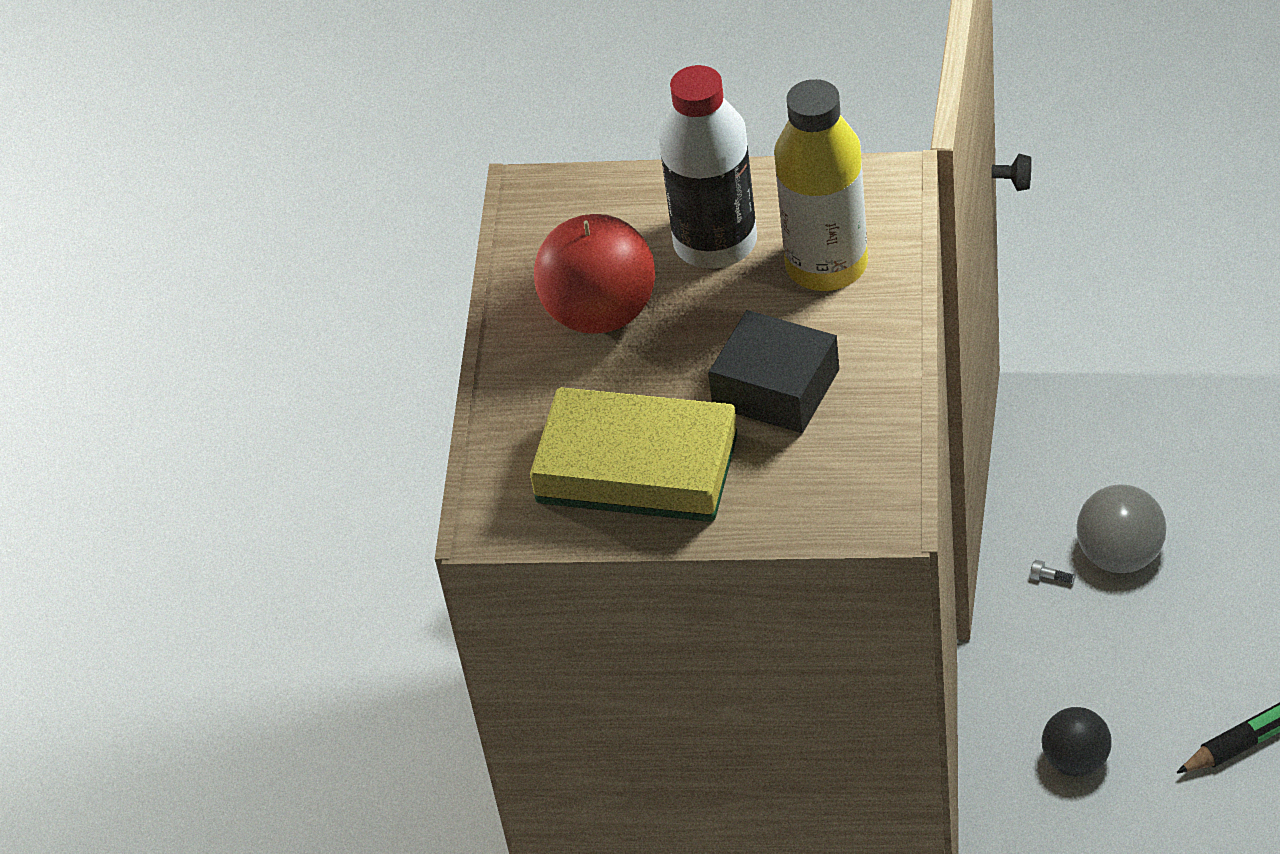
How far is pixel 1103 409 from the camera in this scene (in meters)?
2.352

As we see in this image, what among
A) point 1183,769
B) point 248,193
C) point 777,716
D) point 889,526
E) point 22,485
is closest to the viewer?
point 889,526

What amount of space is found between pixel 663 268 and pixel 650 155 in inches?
32.05

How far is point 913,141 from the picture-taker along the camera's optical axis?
2.573 metres

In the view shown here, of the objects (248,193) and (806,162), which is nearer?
(806,162)

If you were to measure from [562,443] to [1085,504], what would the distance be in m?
0.668

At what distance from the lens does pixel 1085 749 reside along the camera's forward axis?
209.5cm

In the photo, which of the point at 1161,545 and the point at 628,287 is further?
the point at 1161,545

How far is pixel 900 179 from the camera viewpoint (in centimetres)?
182.3

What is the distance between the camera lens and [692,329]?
1759 mm

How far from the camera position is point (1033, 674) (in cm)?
219.2

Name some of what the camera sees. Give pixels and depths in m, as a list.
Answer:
- ball (1121, 528): 2.197 m

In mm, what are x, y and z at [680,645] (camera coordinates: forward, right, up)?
(1705, 23, -125)

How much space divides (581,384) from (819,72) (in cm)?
96.8

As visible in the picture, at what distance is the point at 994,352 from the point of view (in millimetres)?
2312

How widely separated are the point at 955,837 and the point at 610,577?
0.446 meters

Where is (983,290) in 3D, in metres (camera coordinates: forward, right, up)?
(2.159, 0.250, 0.099)

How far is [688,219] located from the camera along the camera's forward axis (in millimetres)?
1763
